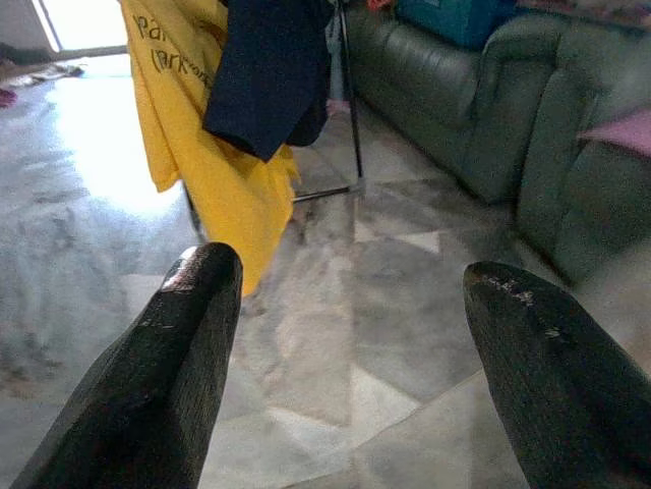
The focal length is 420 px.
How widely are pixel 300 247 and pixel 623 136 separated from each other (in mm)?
788

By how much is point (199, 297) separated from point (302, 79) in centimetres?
67.6

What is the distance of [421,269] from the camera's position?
43.57 inches

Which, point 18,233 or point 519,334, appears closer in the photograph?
point 519,334

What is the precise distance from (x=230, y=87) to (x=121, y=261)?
73.4 centimetres

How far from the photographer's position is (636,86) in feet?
2.798

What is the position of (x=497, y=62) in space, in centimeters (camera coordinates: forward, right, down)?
(110.1, 45.8, -49.3)

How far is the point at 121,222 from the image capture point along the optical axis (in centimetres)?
124.4

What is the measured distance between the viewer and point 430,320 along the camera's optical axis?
98.0cm

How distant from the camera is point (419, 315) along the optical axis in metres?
0.992

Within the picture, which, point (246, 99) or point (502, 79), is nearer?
point (246, 99)

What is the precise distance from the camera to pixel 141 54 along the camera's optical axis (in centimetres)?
55.5

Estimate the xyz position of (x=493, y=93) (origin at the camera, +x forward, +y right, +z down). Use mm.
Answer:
(1151, 466, -429)

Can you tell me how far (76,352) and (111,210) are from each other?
0.538 metres

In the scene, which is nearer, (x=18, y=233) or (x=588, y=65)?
(x=588, y=65)

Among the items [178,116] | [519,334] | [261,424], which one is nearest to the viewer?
[519,334]

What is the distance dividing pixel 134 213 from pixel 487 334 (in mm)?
1359

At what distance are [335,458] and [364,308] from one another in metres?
0.355

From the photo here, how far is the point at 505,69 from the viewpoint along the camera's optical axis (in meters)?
1.097

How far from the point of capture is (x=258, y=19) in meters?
0.588

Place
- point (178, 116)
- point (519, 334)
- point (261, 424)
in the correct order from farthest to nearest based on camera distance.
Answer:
point (261, 424), point (178, 116), point (519, 334)

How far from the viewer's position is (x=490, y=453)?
0.768 meters

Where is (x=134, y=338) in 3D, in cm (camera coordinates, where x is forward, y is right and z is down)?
(6.2, -2.9, 1.4)
